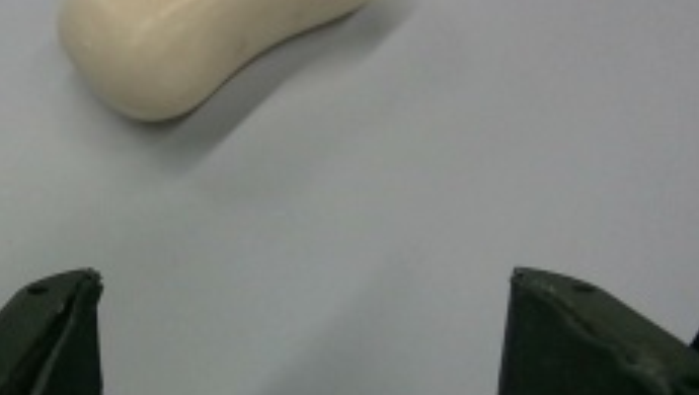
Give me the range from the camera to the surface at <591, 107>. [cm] ~21.4 centimetres
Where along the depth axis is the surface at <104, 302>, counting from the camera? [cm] ~15.3 centimetres
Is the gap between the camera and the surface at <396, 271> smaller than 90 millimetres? no
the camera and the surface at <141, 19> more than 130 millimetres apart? yes
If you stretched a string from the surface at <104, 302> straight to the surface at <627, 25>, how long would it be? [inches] ~7.5 inches
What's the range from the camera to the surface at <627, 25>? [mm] ~240 millimetres
